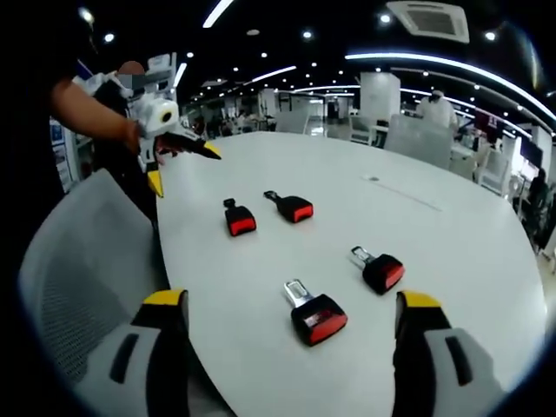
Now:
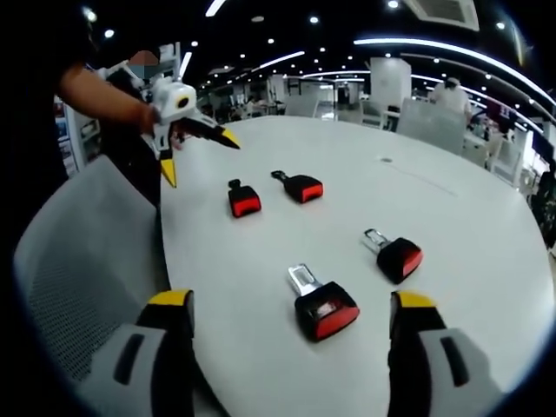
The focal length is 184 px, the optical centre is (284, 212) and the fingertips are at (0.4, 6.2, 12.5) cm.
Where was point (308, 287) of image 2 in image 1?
[302, 300]
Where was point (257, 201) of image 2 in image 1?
[252, 221]
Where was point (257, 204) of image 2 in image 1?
[252, 224]
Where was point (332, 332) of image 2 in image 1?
[324, 337]
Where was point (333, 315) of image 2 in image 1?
[325, 323]
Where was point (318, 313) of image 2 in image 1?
[312, 322]
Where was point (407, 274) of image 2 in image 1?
[390, 286]
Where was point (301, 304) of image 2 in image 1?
[296, 314]
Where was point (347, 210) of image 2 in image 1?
[336, 229]
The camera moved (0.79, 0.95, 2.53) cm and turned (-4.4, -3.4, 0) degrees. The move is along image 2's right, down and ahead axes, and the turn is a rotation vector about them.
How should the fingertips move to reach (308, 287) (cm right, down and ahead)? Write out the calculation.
Match in image 1: (302, 300)
Lens distortion: small
With the camera's turn undone = (302, 300) rotated by (4.4, 3.4, 0) degrees = (312, 284)
Disparity in x = 312 - 308 = 4 px, too small to triangulate
Depth by eye ≈ 18.7 cm
Right of the camera ≈ 2.7 cm
Down from the camera ≈ 8.2 cm
From the fingertips = (right, down, depth) - fingertips = (2.7, 8.2, 18.7) - (0.4, 6.2, 12.5) = (2.3, 2.0, 6.2) cm
Would the fingertips close on that exact spot? no
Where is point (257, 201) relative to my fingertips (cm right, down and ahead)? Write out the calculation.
Match in image 1: (252, 221)
Lens distortion: small
With the camera's turn undone = (252, 221) rotated by (4.4, 3.4, 0) degrees = (263, 207)
Disparity in x = 263 - 257 = 6 px, too small to triangulate
Depth by eye ≈ 30.5 cm
Right of the camera = (x - centre x) * depth / focal length = (257 - 284) * 30.5 / 184 = -4.5 cm
Down from the camera = (y - centre y) * depth / focal length = (201 - 212) * 30.5 / 184 = -1.8 cm
From the fingertips = (right, down, depth) - fingertips = (-4.5, -1.8, 30.5) - (0.4, 6.2, 12.5) = (-4.9, -8.0, 18.0) cm
Would the fingertips close on that exact spot? no
